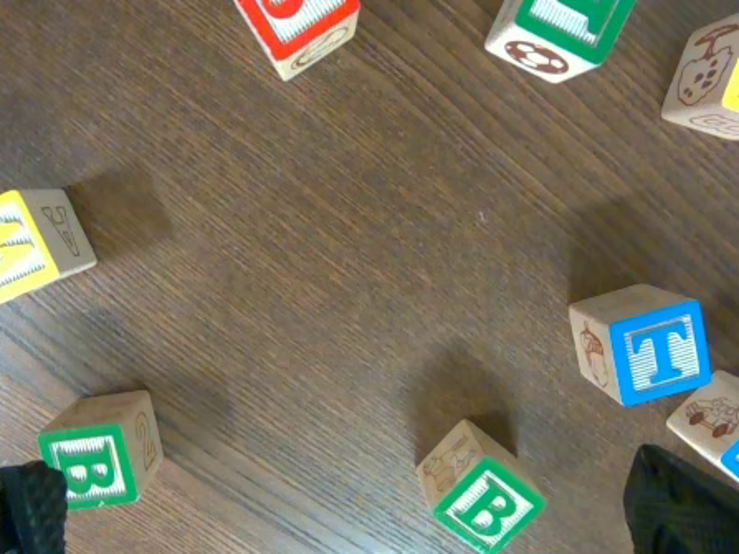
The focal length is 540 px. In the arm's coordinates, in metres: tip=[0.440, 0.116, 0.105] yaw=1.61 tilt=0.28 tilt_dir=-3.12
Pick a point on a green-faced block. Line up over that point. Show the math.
Green-faced block: at (100, 444)
Where the gripper would land: (326, 334)
Gap right in the image ≈ -0.077 m
Gap up in the image ≈ -0.031 m
Image right, in the arm's axes = (cos(yaw), sin(yaw)) = (cos(1.61), sin(1.61)) = (-0.039, 0.999)
Image up, in the arm's axes = (-sin(yaw), cos(yaw)) = (-0.999, -0.039)
Move = gap right × image right + gap up × image up = -0.077 × (-0.039, 0.999) + (-0.031) × (-0.999, -0.039) = (0.034, -0.076) m
Target = tip + move = (0.440, 0.116) + (0.034, -0.076) = (0.474, 0.040) m
Distance to move = √(0.034² + (-0.076)²) = 0.083 m
Lined up to begin with (within 0.02 m)? 0.083 ≥ 0.02, so no
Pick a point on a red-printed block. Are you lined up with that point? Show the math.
Red-printed block: at (305, 27)
Where the gripper would land: (326, 334)
Gap right in the image ≈ -0.007 m
Gap up in the image ≈ 0.100 m
Image right, in the arm's axes = (cos(yaw), sin(yaw)) = (cos(1.61), sin(1.61)) = (-0.039, 0.999)
Image up, in the arm's axes = (-sin(yaw), cos(yaw)) = (-0.999, -0.039)
Move = gap right × image right + gap up × image up = -0.007 × (-0.039, 0.999) + 0.100 × (-0.999, -0.039) = (-0.100, -0.011) m
Target = tip + move = (0.440, 0.116) + (-0.100, -0.011) = (0.340, 0.105) m
Distance to move = √((-0.100)² + (-0.011)²) = 0.101 m
Lined up (within 0.02 m)? 0.101 ≥ 0.02, so no
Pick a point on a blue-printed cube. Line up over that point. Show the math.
Blue-printed cube: at (638, 336)
Where the gripper would land: (326, 334)
Gap right in the image ≈ 0.102 m
Gap up in the image ≈ 0.008 m
Image right, in the arm's axes = (cos(yaw), sin(yaw)) = (cos(1.61), sin(1.61)) = (-0.039, 0.999)
Image up, in the arm's axes = (-sin(yaw), cos(yaw)) = (-0.999, -0.039)
Move = gap right × image right + gap up × image up = 0.102 × (-0.039, 0.999) + 0.008 × (-0.999, -0.039) = (-0.012, 0.102) m
Target = tip + move = (0.440, 0.116) + (-0.012, 0.102) = (0.428, 0.218) m
Distance to move = √((-0.012)² + 0.102²) = 0.103 m
Lined up to begin with (within 0.02 m)? 0.103 ≥ 0.02, so no
